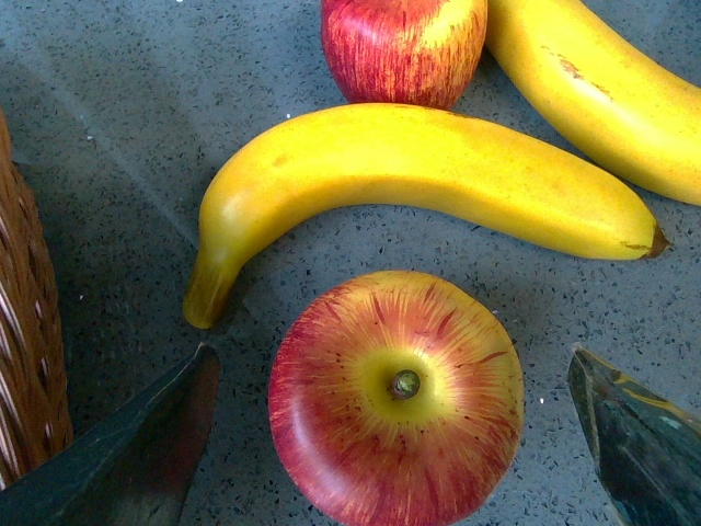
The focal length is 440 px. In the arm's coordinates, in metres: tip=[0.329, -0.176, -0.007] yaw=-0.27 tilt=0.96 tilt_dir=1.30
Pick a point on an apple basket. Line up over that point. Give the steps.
Apple basket: pixel (35, 419)
Where the gripper would land: (382, 372)
Offset right in the picture ≈ -0.092 m
Offset up in the picture ≈ -0.012 m
Picture right, in the arm's axes = (cos(yaw), sin(yaw)) = (cos(-0.27), sin(-0.27)) = (0.964, -0.267)
Picture up, in the arm's axes = (-sin(yaw), cos(yaw)) = (0.267, 0.964)
Move = offset right · picture right + offset up · picture up = -0.092 · (0.964, -0.267) + (-0.012) · (0.267, 0.964) = (-0.092, 0.013) m
Target = tip + move = (0.329, -0.176) + (-0.092, 0.013) = (0.237, -0.163) m
Distance to move = √((-0.092)² + 0.013²) = 0.093 m
Lined up before moving (within 0.02 m)? 0.093 ≥ 0.02, so no
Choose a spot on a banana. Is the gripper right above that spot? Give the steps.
Banana: pixel (631, 115)
Where the gripper would land: (382, 372)
Offset right in the picture ≈ 0.104 m
Offset up in the picture ≈ 0.108 m
Picture right, in the arm's axes = (cos(yaw), sin(yaw)) = (cos(-0.27), sin(-0.27)) = (0.964, -0.267)
Picture up, in the arm's axes = (-sin(yaw), cos(yaw)) = (0.267, 0.964)
Move = offset right · picture right + offset up · picture up = 0.104 · (0.964, -0.267) + 0.108 · (0.267, 0.964) = (0.129, 0.076) m
Target = tip + move = (0.329, -0.176) + (0.129, 0.076) = (0.458, -0.100) m
Distance to move = √(0.129² + 0.076²) = 0.150 m
Lined up (within 0.02 m)? 0.150 ≥ 0.02, so no
